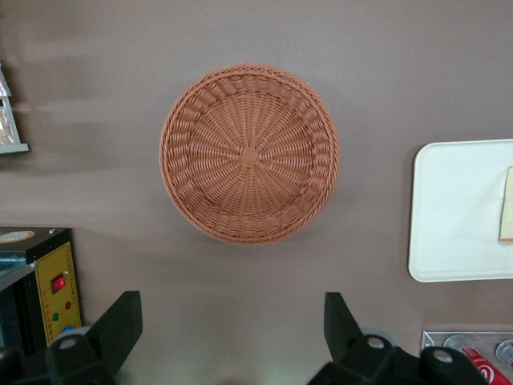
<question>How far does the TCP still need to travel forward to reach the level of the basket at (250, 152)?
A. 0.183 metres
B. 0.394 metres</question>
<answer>B</answer>
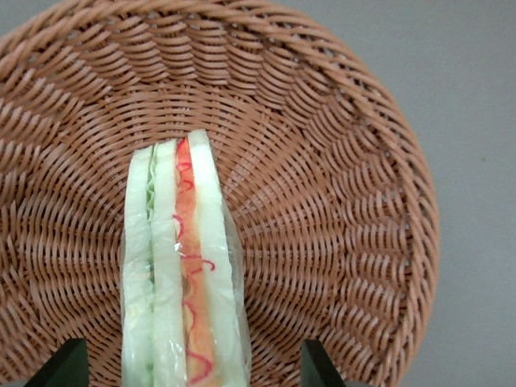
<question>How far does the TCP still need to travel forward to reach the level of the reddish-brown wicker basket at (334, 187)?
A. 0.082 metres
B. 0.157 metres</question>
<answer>A</answer>
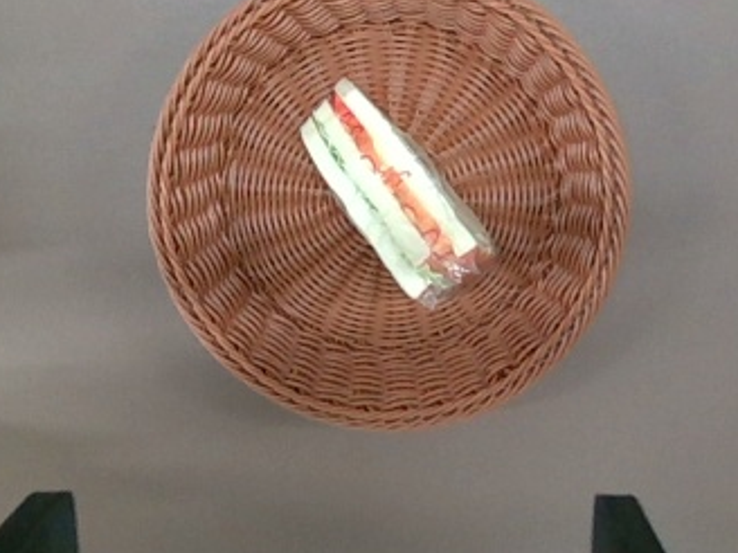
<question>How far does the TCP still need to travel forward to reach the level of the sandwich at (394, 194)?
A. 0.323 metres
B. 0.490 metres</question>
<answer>A</answer>
